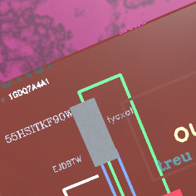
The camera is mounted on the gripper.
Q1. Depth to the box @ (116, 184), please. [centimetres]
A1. ~11.8 centimetres

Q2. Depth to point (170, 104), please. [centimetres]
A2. ~11.5 centimetres

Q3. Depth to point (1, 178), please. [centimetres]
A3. ~12.1 centimetres

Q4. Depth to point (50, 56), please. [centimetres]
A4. ~14.0 centimetres

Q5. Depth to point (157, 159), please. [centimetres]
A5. ~11.7 centimetres

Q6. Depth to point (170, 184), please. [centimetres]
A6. ~11.7 centimetres

